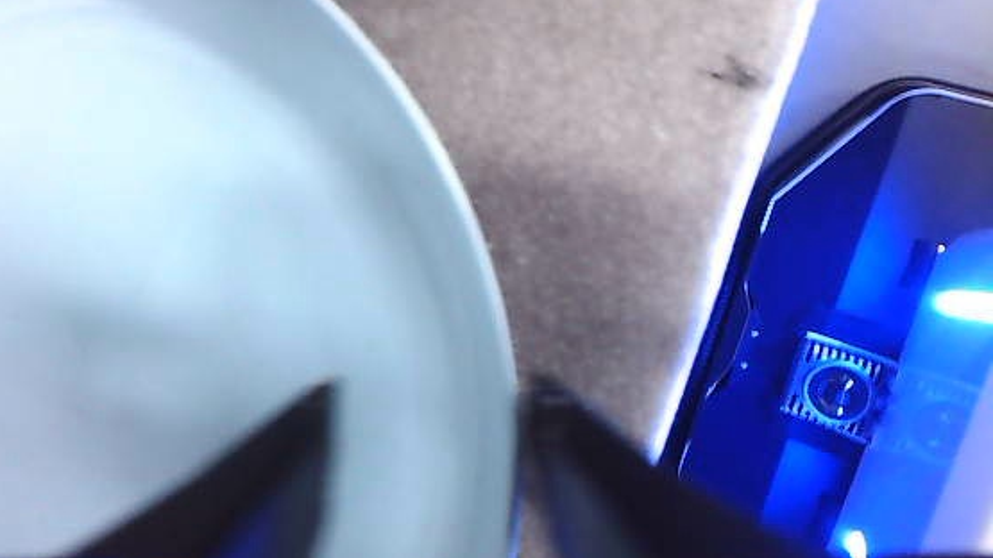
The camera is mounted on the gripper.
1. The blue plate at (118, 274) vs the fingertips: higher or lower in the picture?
higher
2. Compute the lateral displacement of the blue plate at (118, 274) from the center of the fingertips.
left 6.4 cm
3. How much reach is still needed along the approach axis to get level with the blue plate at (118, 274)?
3.8 cm
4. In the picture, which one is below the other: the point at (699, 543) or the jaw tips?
the point at (699, 543)
